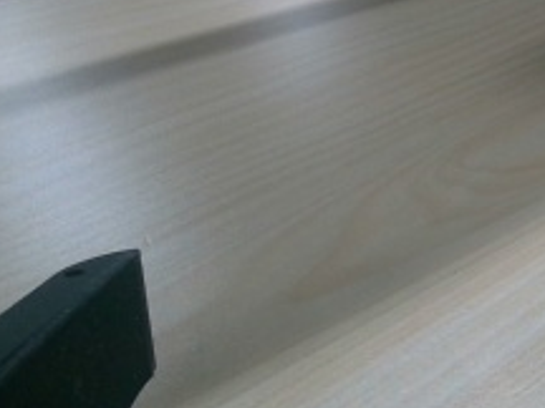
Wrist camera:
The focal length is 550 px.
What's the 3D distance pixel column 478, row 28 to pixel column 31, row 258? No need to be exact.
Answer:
approx. 28 centimeters
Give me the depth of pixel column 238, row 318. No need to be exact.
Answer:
approx. 18 centimeters
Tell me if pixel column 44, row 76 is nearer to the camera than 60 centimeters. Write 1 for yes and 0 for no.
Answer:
1
